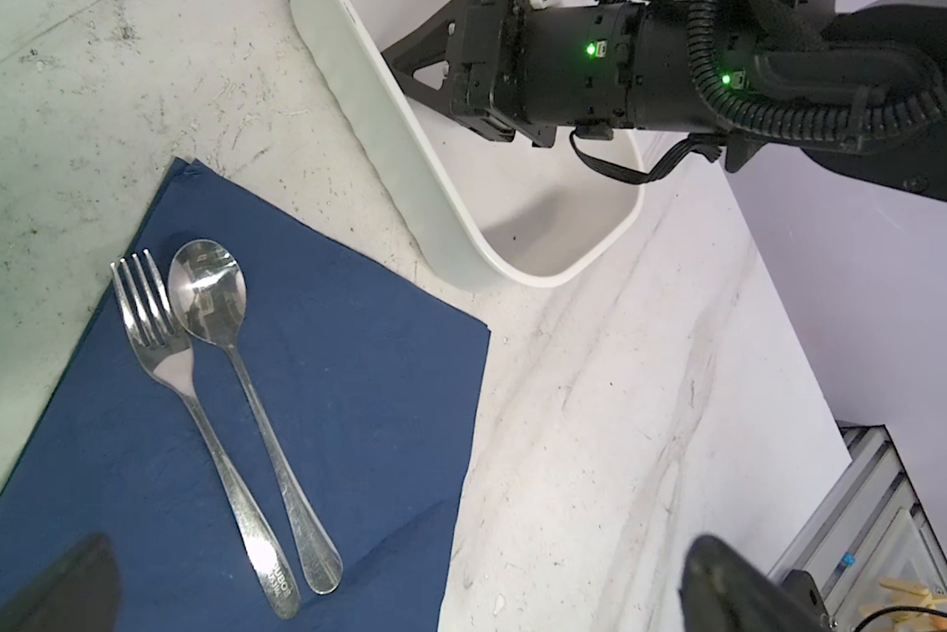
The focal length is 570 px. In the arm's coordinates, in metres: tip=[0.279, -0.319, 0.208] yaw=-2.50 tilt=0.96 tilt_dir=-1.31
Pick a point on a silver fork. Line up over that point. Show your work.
Silver fork: at (163, 347)
Where the gripper would land: (198, 532)
Offset right in the image ≈ -0.026 m
Offset up in the image ≈ 0.072 m
Image right, in the arm's axes = (cos(yaw), sin(yaw)) = (cos(-2.50), sin(-2.50)) = (-0.801, -0.598)
Image up, in the arm's axes = (-sin(yaw), cos(yaw)) = (0.598, -0.801)
Move = offset right × image right + offset up × image up = -0.026 × (-0.801, -0.598) + 0.072 × (0.598, -0.801) = (0.064, -0.042) m
Goal = tip + move = (0.279, -0.319) + (0.064, -0.042) = (0.343, -0.361) m
Distance to move = √(0.064² + (-0.042)²) = 0.077 m
Lined up to begin with (within 0.02 m)? 0.077 ≥ 0.02, so no
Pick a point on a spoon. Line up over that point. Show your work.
Spoon: at (207, 278)
Where the gripper would land: (198, 532)
Offset right in the image ≈ -0.014 m
Offset up in the image ≈ 0.099 m
Image right, in the arm's axes = (cos(yaw), sin(yaw)) = (cos(-2.50), sin(-2.50)) = (-0.801, -0.598)
Image up, in the arm's axes = (-sin(yaw), cos(yaw)) = (0.598, -0.801)
Move = offset right × image right + offset up × image up = -0.014 × (-0.801, -0.598) + 0.099 × (0.598, -0.801) = (0.070, -0.071) m
Goal = tip + move = (0.279, -0.319) + (0.070, -0.071) = (0.349, -0.390) m
Distance to move = √(0.070² + (-0.071)²) = 0.100 m
Lined up to begin with (within 0.02 m)? 0.100 ≥ 0.02, so no
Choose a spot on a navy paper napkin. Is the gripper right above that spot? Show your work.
Navy paper napkin: at (363, 357)
Where the gripper would land: (198, 532)
Offset right in the image ≈ 0.074 m
Offset up in the image ≈ 0.078 m
Image right, in the arm's axes = (cos(yaw), sin(yaw)) = (cos(-2.50), sin(-2.50)) = (-0.801, -0.598)
Image up, in the arm's axes = (-sin(yaw), cos(yaw)) = (0.598, -0.801)
Move = offset right × image right + offset up × image up = 0.074 × (-0.801, -0.598) + 0.078 × (0.598, -0.801) = (-0.013, -0.107) m
Goal = tip + move = (0.279, -0.319) + (-0.013, -0.107) = (0.266, -0.426) m
Distance to move = √((-0.013)² + (-0.107)²) = 0.108 m
Lined up (within 0.02 m)? 0.108 ≥ 0.02, so no
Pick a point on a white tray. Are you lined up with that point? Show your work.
White tray: at (507, 211)
Where the gripper would land: (198, 532)
Offset right in the image ≈ 0.179 m
Offset up in the image ≈ 0.183 m
Image right, in the arm's axes = (cos(yaw), sin(yaw)) = (cos(-2.50), sin(-2.50)) = (-0.801, -0.598)
Image up, in the arm's axes = (-sin(yaw), cos(yaw)) = (0.598, -0.801)
Move = offset right × image right + offset up × image up = 0.179 × (-0.801, -0.598) + 0.183 × (0.598, -0.801) = (-0.034, -0.254) m
Goal = tip + move = (0.279, -0.319) + (-0.034, -0.254) = (0.245, -0.573) m
Distance to move = √((-0.034)² + (-0.254)²) = 0.256 m
Lined up (within 0.02 m)? 0.256 ≥ 0.02, so no
